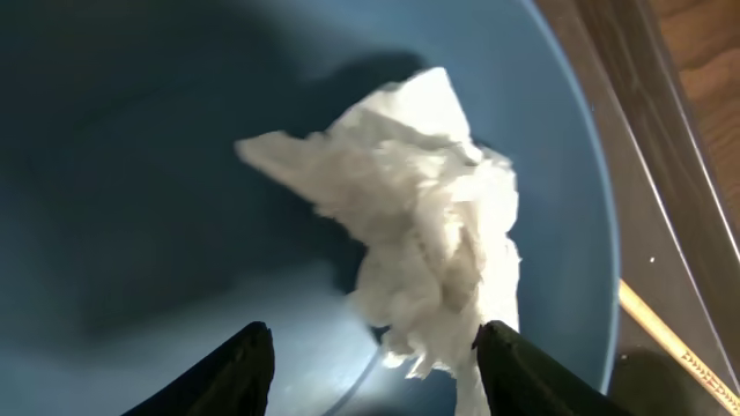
Is the crumpled white tissue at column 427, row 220 on the gripper's right or left side?
Answer:
Right, I think.
How far should the end effector advance along its axis to be level with the crumpled white tissue? Give it in inches.
Answer:
0.6 inches ahead.
How much up or down, in gripper terms, separates the jaws' aim from the crumpled white tissue? Give it in inches.
Answer:
1.1 inches up.
